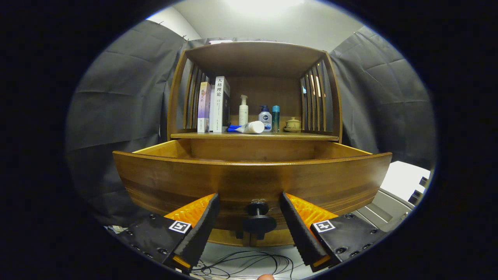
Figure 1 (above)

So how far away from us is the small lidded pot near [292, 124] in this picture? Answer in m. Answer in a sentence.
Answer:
Measured from the camera, the small lidded pot near [292, 124] is 0.567 m away.
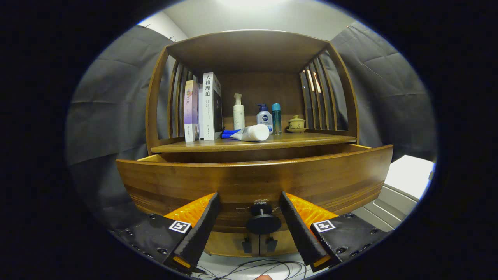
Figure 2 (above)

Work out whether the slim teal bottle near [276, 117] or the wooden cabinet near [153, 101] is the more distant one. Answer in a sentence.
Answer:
Of the slim teal bottle near [276, 117] and the wooden cabinet near [153, 101], the camera is farther from the slim teal bottle.
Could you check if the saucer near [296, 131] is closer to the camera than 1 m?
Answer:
Yep.
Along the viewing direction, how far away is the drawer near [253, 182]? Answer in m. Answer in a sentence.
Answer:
The depth at the drawer near [253, 182] is 0.139 m.
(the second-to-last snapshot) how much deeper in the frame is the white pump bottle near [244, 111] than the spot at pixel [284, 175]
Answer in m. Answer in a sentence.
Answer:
The white pump bottle near [244, 111] is more remote from the camera than the spot at pixel [284, 175] by 0.418 m.
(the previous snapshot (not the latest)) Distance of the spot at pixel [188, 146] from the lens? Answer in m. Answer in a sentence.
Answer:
The z-distance from the camera to the spot at pixel [188, 146] is 0.421 m.
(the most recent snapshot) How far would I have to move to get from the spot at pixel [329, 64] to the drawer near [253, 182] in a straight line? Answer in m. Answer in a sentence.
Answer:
The segment joining the spot at pixel [329, 64] and the drawer near [253, 182] has a length of 1.727 m.
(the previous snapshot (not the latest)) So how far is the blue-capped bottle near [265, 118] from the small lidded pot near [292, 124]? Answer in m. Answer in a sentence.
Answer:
Going straight from the blue-capped bottle near [265, 118] to the small lidded pot near [292, 124] covers 0.132 m.
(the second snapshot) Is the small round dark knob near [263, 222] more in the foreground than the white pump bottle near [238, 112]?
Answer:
Yep.
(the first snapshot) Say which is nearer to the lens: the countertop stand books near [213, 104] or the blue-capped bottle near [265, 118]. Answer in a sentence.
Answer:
Out of the countertop stand books near [213, 104] and the blue-capped bottle near [265, 118], closest to the camera is the countertop stand books.
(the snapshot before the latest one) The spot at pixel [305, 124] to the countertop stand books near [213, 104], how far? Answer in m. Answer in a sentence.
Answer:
The countertop stand books near [213, 104] lie at a distance from the spot at pixel [305, 124] of about 0.459 m.
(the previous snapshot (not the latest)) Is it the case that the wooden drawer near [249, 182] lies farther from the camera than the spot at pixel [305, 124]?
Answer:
Nope.
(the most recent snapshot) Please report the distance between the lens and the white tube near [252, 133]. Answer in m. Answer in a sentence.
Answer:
Seen from the camera, the white tube near [252, 133] lies at a depth of 0.263 m.
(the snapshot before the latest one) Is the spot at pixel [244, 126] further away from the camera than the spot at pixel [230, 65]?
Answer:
Nope.
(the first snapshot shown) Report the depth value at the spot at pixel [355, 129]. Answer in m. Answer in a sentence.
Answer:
Looking through the camera, the spot at pixel [355, 129] is about 0.839 m away.
